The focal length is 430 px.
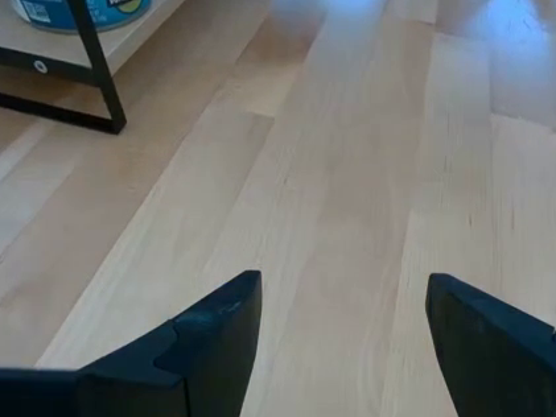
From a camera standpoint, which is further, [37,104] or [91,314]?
[37,104]

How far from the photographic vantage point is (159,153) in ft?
0.846

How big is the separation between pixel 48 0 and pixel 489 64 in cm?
30.8

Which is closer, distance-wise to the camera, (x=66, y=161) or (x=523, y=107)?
(x=66, y=161)

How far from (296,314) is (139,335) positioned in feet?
0.228

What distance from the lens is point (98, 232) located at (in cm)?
22.0

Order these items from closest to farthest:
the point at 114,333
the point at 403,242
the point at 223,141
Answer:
the point at 114,333 < the point at 403,242 < the point at 223,141

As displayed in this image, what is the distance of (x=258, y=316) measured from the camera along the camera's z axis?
10.5 centimetres

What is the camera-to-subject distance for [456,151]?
269 mm

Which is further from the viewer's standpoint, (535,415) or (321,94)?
(321,94)

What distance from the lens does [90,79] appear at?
9.44 inches

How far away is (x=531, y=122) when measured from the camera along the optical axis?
29.0 centimetres

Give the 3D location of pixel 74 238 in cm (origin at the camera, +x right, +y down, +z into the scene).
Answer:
(-10.2, 1.5, 21.8)

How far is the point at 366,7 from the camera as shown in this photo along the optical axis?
0.384 m

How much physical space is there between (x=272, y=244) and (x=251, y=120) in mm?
98

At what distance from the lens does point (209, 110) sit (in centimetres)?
28.5

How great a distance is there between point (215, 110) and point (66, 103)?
9.5 centimetres

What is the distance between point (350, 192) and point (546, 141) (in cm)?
14.7

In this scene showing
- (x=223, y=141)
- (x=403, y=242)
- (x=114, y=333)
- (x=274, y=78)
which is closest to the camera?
(x=114, y=333)

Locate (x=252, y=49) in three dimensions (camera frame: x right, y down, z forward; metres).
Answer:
(-0.019, -0.122, 0.333)

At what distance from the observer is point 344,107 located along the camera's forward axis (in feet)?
0.958

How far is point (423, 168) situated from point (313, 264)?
0.325 feet

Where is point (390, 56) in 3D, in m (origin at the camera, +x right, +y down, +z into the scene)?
(0.089, -0.120, 0.335)
